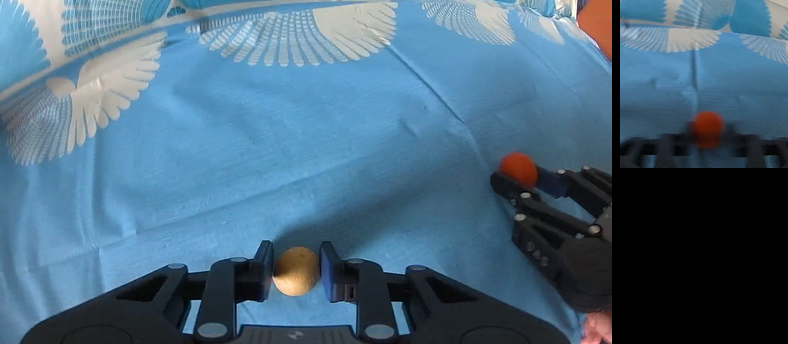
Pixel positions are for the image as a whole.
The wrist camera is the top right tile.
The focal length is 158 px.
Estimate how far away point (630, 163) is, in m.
0.058
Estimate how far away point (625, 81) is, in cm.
20.6
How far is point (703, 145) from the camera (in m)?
0.126
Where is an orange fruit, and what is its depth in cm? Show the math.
Position in the image: (707, 130)
Opposite edges: (699, 148), (711, 111)
Apparent span = √((711 - 699)² + (148 - 111)²) = 39 px
Physical span ≈ 3.3 cm
Distance from the camera = focal length × physical span / apparent span = 158 × 3.3 / 39 = 13.4 cm
